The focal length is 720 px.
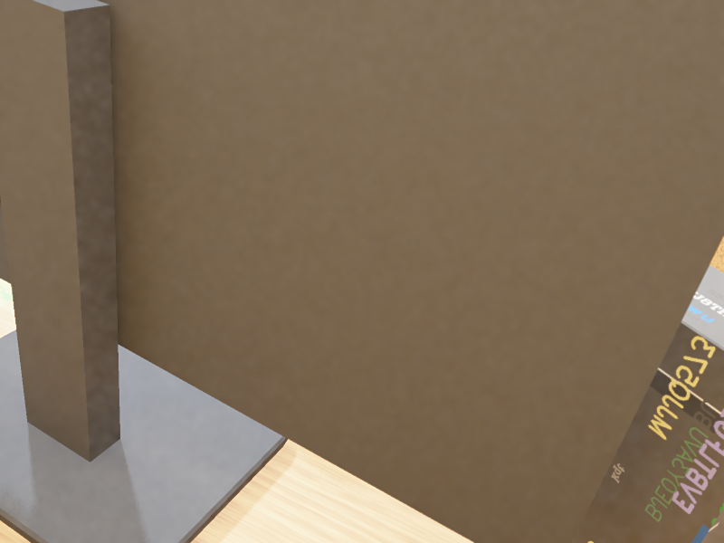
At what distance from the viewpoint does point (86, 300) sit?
37.9cm

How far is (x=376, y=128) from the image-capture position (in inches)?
10.96

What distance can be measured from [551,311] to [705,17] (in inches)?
4.46

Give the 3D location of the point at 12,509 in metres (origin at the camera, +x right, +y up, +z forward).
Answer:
(-0.197, -0.134, 0.404)

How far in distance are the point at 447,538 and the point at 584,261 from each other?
10.09 inches

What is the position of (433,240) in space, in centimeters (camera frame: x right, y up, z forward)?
(2.8, 1.2, 28.6)

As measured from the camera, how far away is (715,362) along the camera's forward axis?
11.93 inches

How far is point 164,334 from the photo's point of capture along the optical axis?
39.6 centimetres

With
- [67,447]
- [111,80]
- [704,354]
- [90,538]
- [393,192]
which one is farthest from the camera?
[67,447]

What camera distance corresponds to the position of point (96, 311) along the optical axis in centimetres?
39.0

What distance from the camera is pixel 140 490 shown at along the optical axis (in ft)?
1.408

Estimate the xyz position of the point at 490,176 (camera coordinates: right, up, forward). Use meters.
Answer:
(0.047, 0.035, 0.263)

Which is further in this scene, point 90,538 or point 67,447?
point 67,447

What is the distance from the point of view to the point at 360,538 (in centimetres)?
43.7

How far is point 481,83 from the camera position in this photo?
0.822 ft

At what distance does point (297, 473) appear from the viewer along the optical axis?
0.472 m

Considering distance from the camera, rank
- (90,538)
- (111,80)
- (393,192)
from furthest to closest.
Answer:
(90,538), (111,80), (393,192)

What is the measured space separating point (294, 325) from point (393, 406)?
0.061 meters

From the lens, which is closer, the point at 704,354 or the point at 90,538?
the point at 704,354

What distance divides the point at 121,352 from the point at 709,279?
393 mm

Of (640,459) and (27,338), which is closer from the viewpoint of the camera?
(640,459)

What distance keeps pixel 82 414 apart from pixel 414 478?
20.4cm

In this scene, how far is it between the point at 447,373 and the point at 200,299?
5.40 inches
